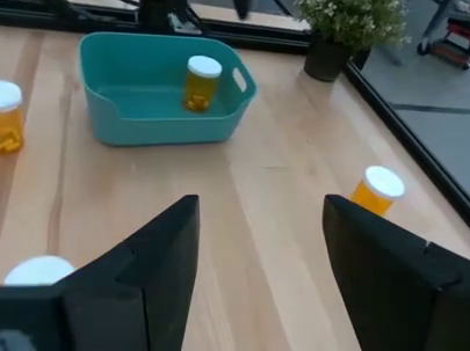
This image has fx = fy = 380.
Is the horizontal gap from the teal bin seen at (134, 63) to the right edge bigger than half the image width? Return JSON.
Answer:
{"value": "yes"}
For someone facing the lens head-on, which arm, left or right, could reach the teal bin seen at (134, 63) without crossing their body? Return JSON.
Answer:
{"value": "right"}
